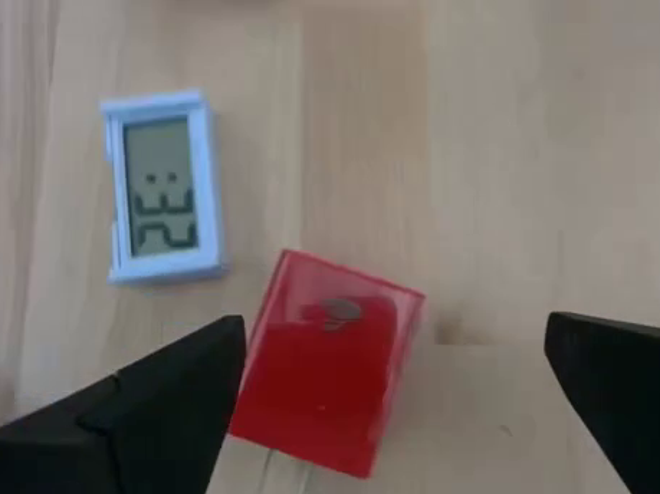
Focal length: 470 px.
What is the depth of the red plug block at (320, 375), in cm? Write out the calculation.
Actual size: about 5.5 cm
Edges: (295, 457), (353, 269)
Apparent size = sqrt((353 - 295)^2 + (457 - 269)^2) = 197 px
Depth = focal length * actual size / apparent size = 470 * 5.5 / 197 = 13.1 cm
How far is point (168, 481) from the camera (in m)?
0.072
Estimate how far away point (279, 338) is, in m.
0.134
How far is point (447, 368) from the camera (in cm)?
16.0
